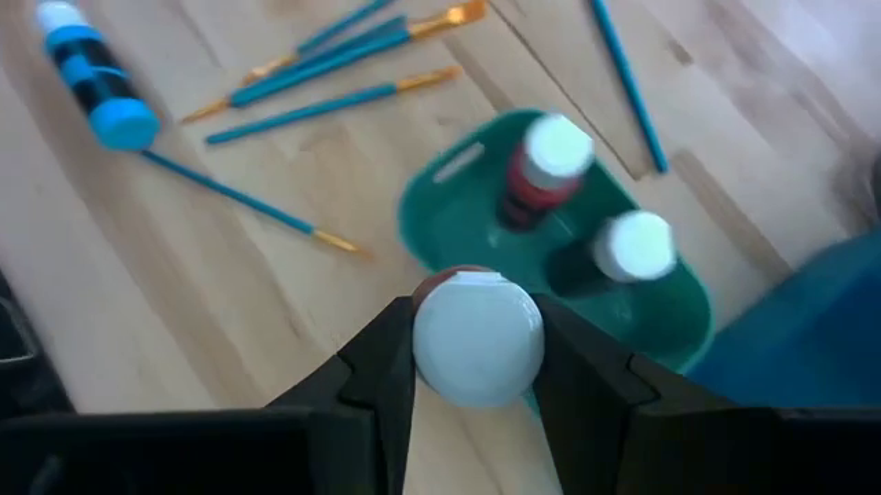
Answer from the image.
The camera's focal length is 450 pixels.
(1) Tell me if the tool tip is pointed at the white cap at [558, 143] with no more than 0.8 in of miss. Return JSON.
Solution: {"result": false}
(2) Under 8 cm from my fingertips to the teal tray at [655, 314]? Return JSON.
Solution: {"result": false}
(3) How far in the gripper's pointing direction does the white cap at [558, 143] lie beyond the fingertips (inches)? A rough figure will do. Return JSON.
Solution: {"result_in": 4}
